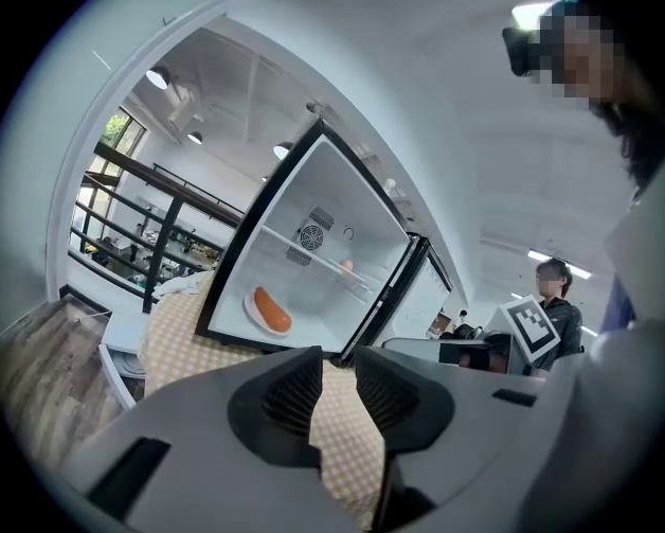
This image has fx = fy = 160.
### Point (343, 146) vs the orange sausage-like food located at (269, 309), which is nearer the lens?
point (343, 146)

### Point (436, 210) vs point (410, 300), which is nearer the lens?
point (410, 300)

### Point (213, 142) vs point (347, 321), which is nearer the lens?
point (347, 321)

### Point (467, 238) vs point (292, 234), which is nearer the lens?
point (292, 234)

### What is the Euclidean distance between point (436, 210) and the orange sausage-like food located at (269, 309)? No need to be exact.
2.22 metres

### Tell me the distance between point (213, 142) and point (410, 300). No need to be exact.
5.27 metres

